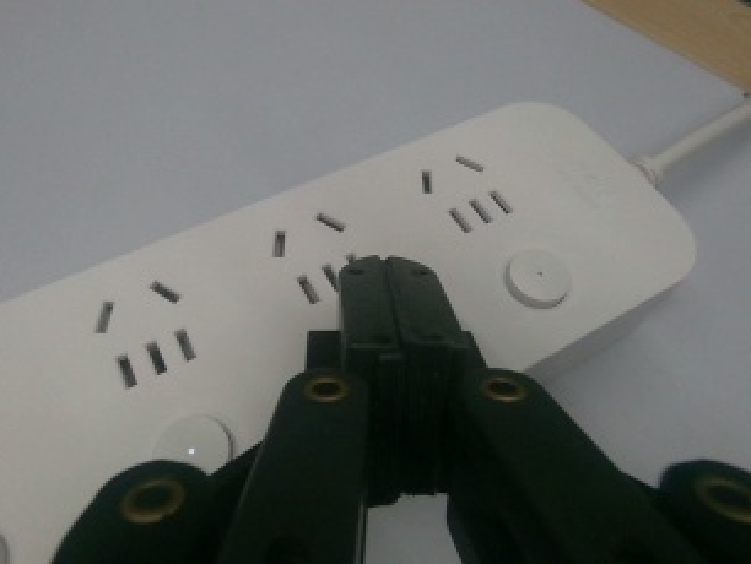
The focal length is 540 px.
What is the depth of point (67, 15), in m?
0.223
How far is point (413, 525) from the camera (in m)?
0.118
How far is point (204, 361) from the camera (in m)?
0.111
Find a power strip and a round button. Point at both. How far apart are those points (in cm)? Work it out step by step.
Power strip: at (126, 369), depth: about 11.2 cm
Round button: at (538, 278), depth: about 12.3 cm
Offset across the image: about 9.3 cm
Depth offset = 12.3 - 11.2 = 1.1 cm
Straight-line distance = sqrt(offset across the image^2 + depth offset^2) = sqrt(9.3^2 + 1.1^2) = 9.4 cm
